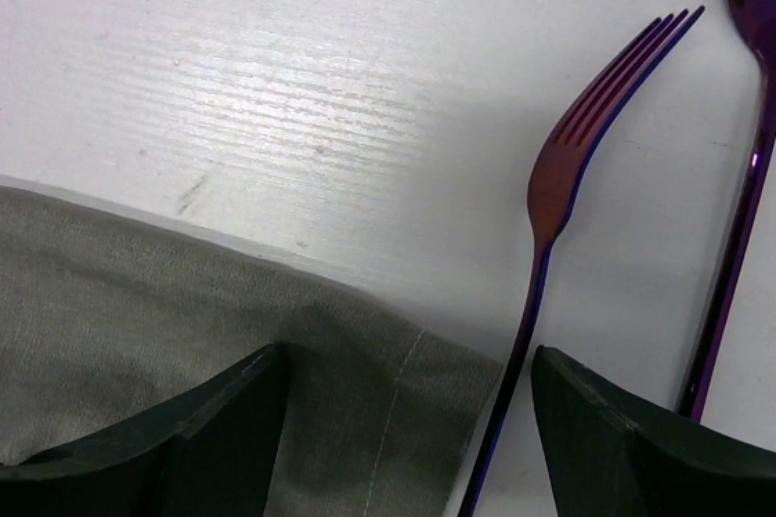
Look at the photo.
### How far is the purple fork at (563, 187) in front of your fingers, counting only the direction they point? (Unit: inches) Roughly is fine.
about 1 in

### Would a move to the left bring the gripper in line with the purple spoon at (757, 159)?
no

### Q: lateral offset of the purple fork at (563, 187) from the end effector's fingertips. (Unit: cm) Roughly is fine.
4 cm to the right

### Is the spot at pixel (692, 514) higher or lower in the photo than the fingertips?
lower

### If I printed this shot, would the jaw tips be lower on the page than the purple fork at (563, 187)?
yes

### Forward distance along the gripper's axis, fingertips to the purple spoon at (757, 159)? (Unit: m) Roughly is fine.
about 0.03 m

